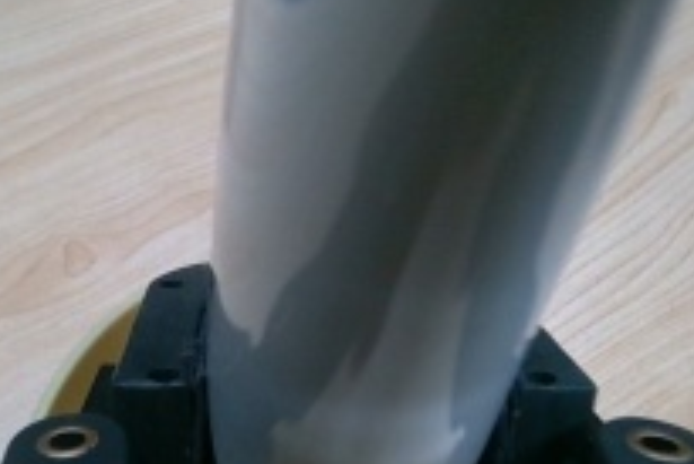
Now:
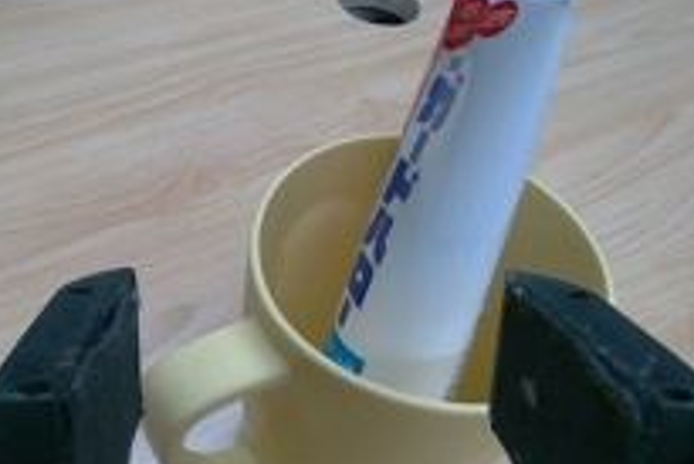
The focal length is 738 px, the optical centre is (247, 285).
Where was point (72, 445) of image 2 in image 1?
on the gripper
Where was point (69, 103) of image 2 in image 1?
out of view
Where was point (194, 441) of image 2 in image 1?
out of view
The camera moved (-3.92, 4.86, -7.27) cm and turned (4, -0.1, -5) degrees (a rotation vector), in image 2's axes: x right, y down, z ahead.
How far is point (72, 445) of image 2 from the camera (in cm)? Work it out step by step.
Match in image 1: it moves with the camera, so can't triangulate
Depth ≈ 7.3 cm
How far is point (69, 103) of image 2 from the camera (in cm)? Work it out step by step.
Match in image 1: out of view, so can't triangulate
Depth ≈ 34.8 cm
